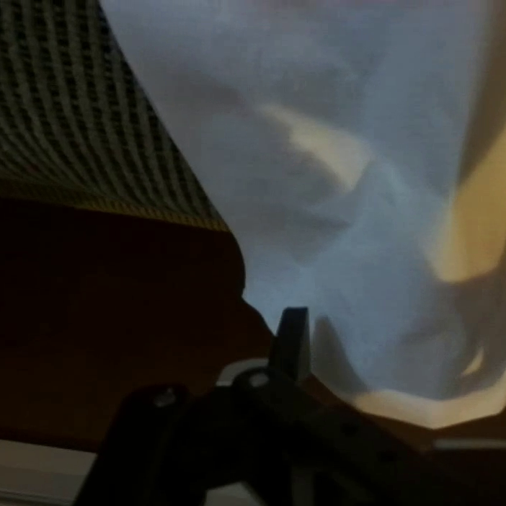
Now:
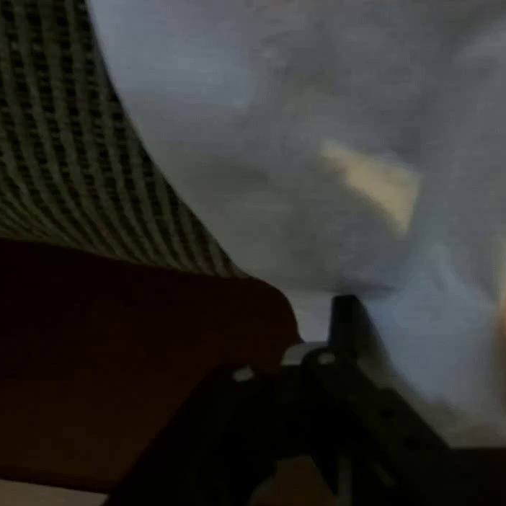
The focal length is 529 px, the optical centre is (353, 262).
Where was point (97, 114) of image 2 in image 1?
[107, 49]
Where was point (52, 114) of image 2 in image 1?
[66, 48]
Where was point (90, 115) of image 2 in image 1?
[100, 50]
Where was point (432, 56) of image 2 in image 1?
out of view
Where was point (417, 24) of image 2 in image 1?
out of view
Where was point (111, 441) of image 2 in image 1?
[102, 403]
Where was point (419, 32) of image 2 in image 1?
out of view
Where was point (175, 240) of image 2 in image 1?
[174, 177]
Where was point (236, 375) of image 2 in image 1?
on the gripper
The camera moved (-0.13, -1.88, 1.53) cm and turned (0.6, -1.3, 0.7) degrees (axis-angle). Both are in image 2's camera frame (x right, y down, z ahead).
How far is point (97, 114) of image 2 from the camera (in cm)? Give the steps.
Same point in image 1: (107, 49)
Lens distortion: small
Without the rotation = (107, 49) rotated by (-0.6, 1.3, -0.7) degrees = (120, 60)
Parallax in y = 60 − 114 = -54 px
Pixels from centre = 60 − 262 = -202 px
Depth = (focal length × move down − pixels from centre × move ahead) ÷ parallax = (529 × (-1.88) − (-202) × 1.53) ÷ (-54) = (-994.52 − (-309.06)) ÷ (-54) = -685.46 ÷ (-54) = 12.7 cm
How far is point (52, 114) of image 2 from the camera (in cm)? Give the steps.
Same point in image 1: (66, 48)
Lens distortion: small
Without the rotation = (66, 48) rotated by (-0.6, 1.3, -0.7) degrees = (80, 60)
Parallax in y = 60 − 114 = -54 px
Pixels from centre = 60 − 262 = -202 px
Depth = (focal length × move down − pixels from centre × move ahead) ÷ parallax = (529 × (-1.88) − (-202) × 1.53) ÷ (-54) = (-994.52 − (-309.06)) ÷ (-54) = -685.46 ÷ (-54) = 12.7 cm
